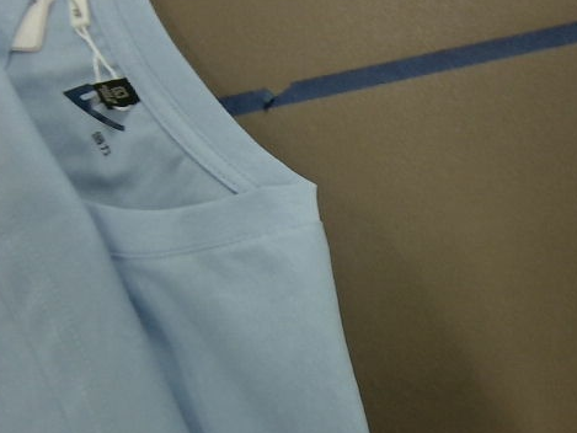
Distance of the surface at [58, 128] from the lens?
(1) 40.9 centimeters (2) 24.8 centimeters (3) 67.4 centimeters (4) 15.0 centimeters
(2) 24.8 centimeters

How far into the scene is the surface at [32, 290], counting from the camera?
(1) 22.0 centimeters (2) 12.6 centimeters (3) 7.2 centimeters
(1) 22.0 centimeters

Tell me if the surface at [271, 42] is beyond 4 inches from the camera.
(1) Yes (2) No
(1) Yes

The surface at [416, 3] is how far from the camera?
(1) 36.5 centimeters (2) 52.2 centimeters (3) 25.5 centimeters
(3) 25.5 centimeters

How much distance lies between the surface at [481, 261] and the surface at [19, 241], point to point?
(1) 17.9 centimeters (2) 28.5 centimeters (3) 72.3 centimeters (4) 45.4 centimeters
(1) 17.9 centimeters

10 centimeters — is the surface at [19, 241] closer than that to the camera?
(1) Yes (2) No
(2) No

